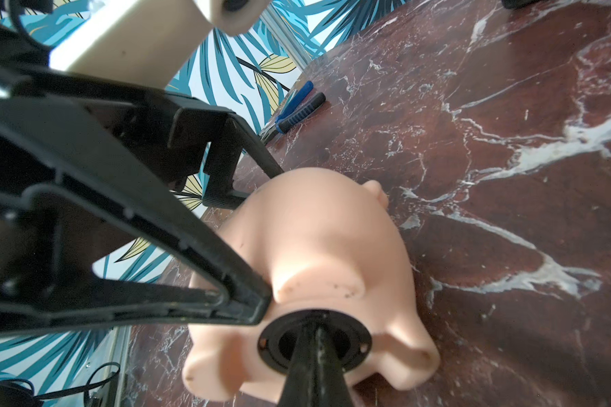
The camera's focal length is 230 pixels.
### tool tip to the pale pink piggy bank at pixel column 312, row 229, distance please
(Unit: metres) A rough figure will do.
0.04 metres from the fingertips.

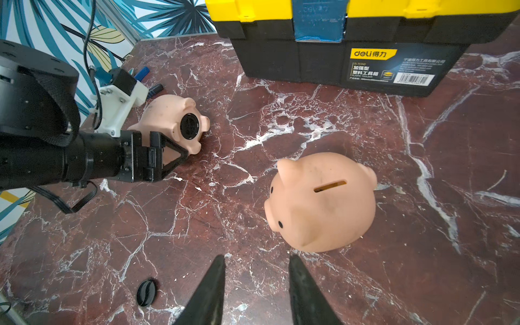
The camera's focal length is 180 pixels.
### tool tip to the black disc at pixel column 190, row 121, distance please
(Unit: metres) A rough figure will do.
0.28 metres from the fingertips.

